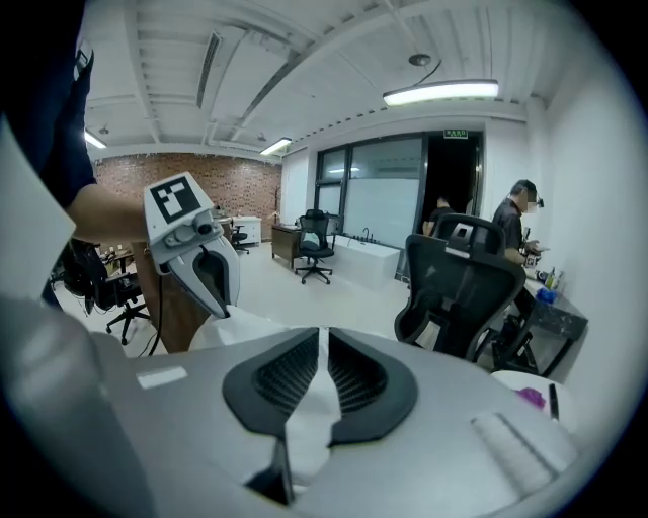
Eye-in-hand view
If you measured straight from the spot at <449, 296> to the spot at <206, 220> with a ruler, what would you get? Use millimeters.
Approximately 838 mm.
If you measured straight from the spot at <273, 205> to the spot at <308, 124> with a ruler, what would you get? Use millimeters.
Approximately 2529 mm.
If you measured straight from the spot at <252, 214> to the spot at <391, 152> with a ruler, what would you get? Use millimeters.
Approximately 3824 mm.
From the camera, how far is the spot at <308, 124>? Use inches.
Approximately 103.9 in.
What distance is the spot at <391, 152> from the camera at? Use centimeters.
Approximately 240.4 cm.
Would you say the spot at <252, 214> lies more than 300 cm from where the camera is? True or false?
True.
